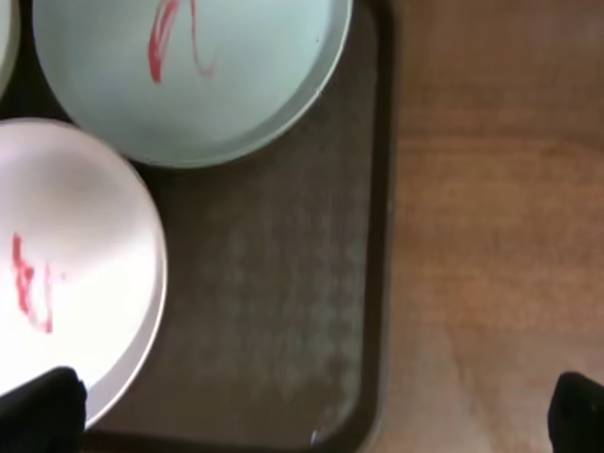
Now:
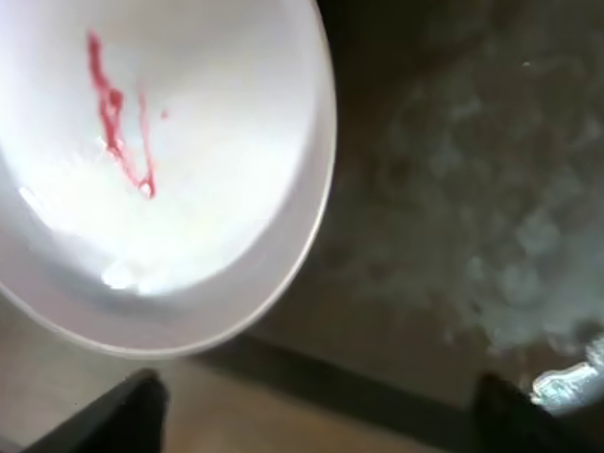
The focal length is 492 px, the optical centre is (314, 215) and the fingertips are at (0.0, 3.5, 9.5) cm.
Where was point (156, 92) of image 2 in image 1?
[58, 264]
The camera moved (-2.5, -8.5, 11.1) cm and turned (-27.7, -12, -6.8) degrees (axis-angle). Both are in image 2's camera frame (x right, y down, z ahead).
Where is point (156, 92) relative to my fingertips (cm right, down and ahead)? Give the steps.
In image 1: (58, 264)
Lens distortion: small
Without the rotation = (58, 264) rotated by (27.7, 12, 6.8) degrees = (174, -4)
Parallax in y = -4 - 92 = -96 px
Pixels from centre = -4 - 215 = -219 px
Depth = (focal length * move down - pixels from centre * move ahead) / parallax = (492 * (-8.5) - (-219) * 11.1) / (-96) = (-4182 - (-2430.9)) / (-96) = -1751.1 / (-96) = 18.2 cm
Right of the camera = (x - centre x) * depth / focal length = (156 - 314) * 18.2 / 492 = -5.8 cm
Down from the camera = (y - centre y) * depth / focal length = (92 - 215) * 18.2 / 492 = -4.5 cm
From the fingertips = (right, down, depth) - fingertips = (-5.8, -4.5, 18.2) - (0.0, 3.5, 9.5) = (-5.8, -8.0, 8.7) cm
Between the fingers? no
